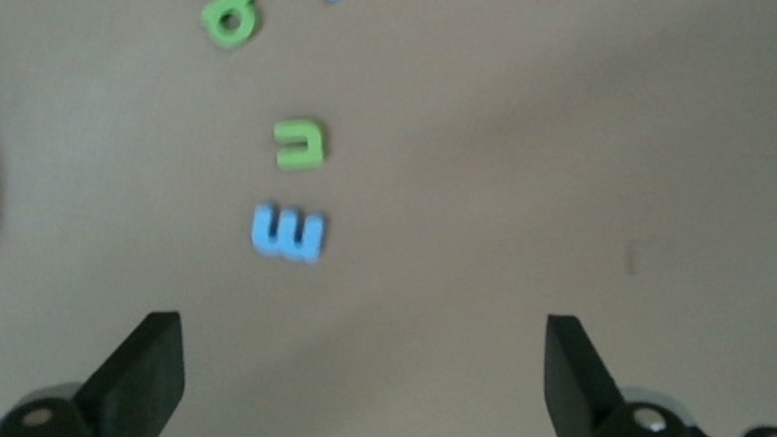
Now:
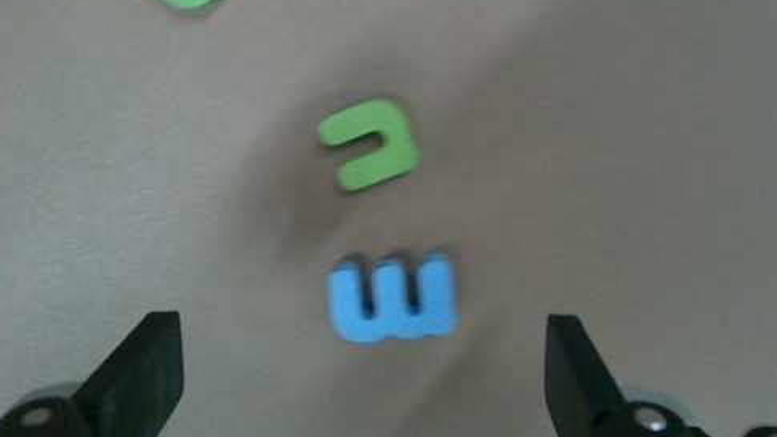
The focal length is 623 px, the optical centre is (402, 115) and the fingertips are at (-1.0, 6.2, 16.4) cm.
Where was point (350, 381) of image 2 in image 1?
[252, 274]
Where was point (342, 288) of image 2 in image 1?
[261, 218]
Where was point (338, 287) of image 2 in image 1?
[260, 216]
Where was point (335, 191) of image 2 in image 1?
[273, 166]
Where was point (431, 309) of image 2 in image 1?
[307, 246]
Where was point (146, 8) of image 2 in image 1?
[199, 39]
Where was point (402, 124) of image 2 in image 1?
[319, 140]
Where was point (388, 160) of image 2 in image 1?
[306, 157]
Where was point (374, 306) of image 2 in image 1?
[277, 234]
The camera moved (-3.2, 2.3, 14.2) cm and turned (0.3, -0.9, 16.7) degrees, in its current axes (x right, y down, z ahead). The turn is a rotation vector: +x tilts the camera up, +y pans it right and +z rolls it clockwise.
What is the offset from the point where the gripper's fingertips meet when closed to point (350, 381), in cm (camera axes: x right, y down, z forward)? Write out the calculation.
In image 1: (252, 274)
Lens distortion: small
Corrected for the turn = (252, 274) rotated by (-0.3, 0.9, -16.7) degrees = (314, 312)
Shift in y = 312 − 381 = -69 px
Pixels from centre = 312 − 115 = 197 px
Depth = (focal length × move down − pixels from centre × move ahead) / shift = (623 × 2.3 − 197 × 14.2) / (-69) = (1432.9 − 2797.4) / (-69) = -1364.5 / (-69) = 19.8 cm
Right of the camera = (x − centre x) × depth / focal length = (350 − 402) × 19.8 / 623 = -1.7 cm
Down from the camera = (y − centre y) × depth / focal length = (381 − 115) × 19.8 / 623 = 8.5 cm
From the fingertips = (right, down, depth) − fingertips = (-1.7, 8.5, 19.8) − (-1.0, 6.2, 16.4) = (-0.7, 2.3, 3.4) cm
Between the fingers? no
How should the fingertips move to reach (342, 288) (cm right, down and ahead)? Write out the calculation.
In image 1: (261, 218)
Lens distortion: small
Corrected for the turn = (261, 218) rotated by (-0.3, 0.9, -16.7) degrees = (307, 256)
Shift in x = 307 − 342 = -35 px
Pixels from centre = 307 − 402 = -95 px
Depth = (focal length × move right − pixels from centre × move ahead) / shift = (623 × (-3.2) − (-95) × 14.2) / (-35) = (-1993.6 − (-1349)) / (-35) = -644.6 / (-35) = 18.4 cm
Right of the camera = (x − centre x) × depth / focal length = (342 − 402) × 18.4 / 623 = -1.8 cm
Down from the camera = (y − centre y) × depth / focal length = (288 − 115) × 18.4 / 623 = 5.1 cm
From the fingertips = (right, down, depth) − fingertips = (-1.8, 5.1, 18.4) − (-1.0, 6.2, 16.4) = (-0.8, -1.1, 2.0) cm
Between the fingers? no
